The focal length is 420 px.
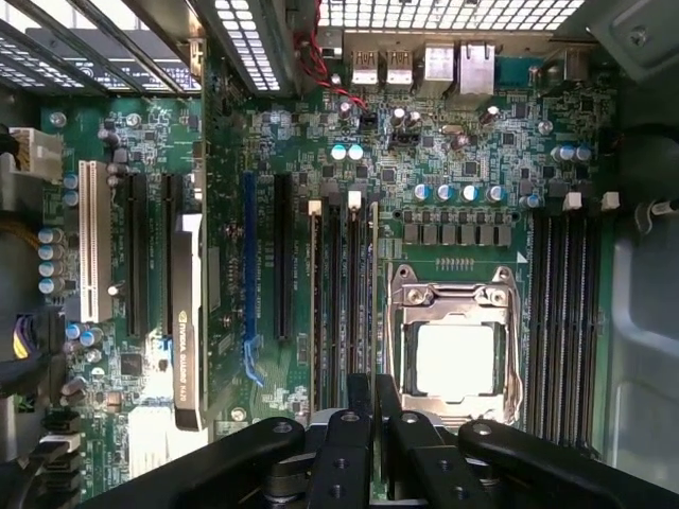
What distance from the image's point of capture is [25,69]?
0.194m

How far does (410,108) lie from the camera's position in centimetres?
23.0

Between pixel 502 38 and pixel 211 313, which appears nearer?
pixel 211 313

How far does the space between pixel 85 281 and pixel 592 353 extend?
28.0cm

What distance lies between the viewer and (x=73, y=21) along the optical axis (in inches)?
6.03

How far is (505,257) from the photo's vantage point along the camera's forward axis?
0.769 ft

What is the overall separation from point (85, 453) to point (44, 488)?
0.023 metres

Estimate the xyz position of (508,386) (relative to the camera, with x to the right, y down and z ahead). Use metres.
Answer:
(0.097, 0.073, 0.237)

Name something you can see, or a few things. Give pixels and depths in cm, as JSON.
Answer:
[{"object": "CPU socket", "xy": [457, 355], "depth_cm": 23.0}, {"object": "graphics card", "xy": [189, 319], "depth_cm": 16.5}]

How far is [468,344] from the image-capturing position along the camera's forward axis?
0.754ft

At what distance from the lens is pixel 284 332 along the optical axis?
22.8 centimetres

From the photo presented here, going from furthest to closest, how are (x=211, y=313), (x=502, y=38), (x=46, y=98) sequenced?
(x=46, y=98) → (x=502, y=38) → (x=211, y=313)

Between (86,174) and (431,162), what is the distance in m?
0.184

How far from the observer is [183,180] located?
23.0cm

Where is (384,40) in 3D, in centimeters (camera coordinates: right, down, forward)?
(2.2, -10.5, 20.0)

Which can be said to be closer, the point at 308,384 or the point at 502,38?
the point at 502,38

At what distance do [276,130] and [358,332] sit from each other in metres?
0.121

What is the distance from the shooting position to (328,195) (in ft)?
0.755
